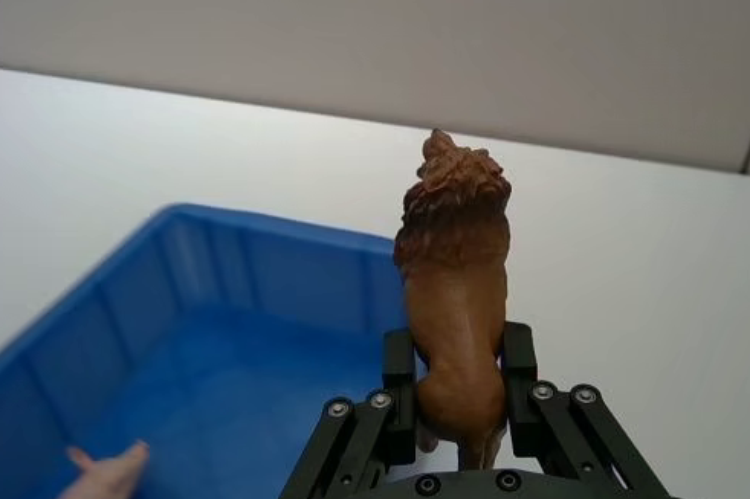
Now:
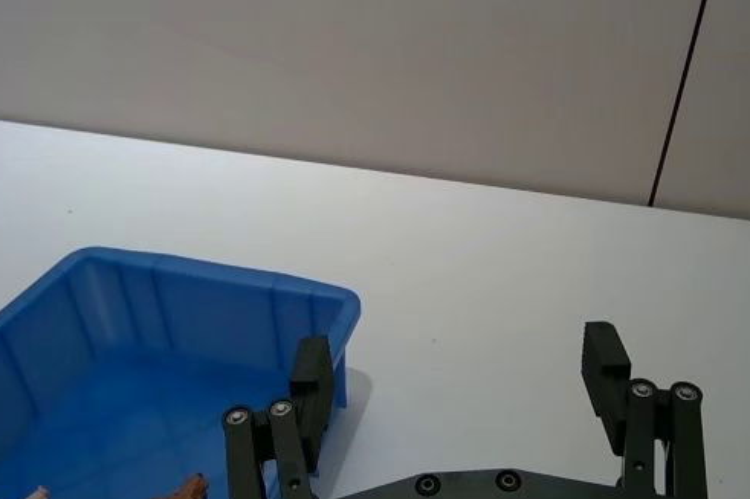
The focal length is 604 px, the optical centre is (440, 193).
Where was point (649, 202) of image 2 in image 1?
[743, 169]
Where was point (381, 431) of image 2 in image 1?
hidden
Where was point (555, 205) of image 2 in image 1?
[643, 172]
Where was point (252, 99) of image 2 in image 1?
[328, 57]
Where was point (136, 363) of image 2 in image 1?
[223, 321]
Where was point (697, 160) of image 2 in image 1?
out of view
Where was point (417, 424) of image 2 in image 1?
hidden
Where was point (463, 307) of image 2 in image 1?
[551, 276]
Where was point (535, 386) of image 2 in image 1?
[632, 361]
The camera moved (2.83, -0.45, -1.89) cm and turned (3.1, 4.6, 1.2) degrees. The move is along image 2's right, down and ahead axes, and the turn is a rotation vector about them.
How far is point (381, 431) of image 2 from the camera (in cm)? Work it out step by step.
Match in image 1: hidden, so can't triangulate
Depth ≈ 34.6 cm
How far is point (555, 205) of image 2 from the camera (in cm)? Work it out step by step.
Match in image 1: (643, 172)
Lens distortion: small
With the camera's turn undone = (643, 172) rotated by (-3.1, -4.6, -1.2) degrees = (590, 201)
Shift in x = 590 - 555 = 35 px
Pixels from centre = 590 - 440 = 150 px
Depth = (focal length × move right - pixels from centre × move ahead) / shift = (604 × 2.83 - 150 × (-1.89)) / 35 = (1709.32 - (-283.5)) / 35 = 1992.82 / 35 = 56.9 cm
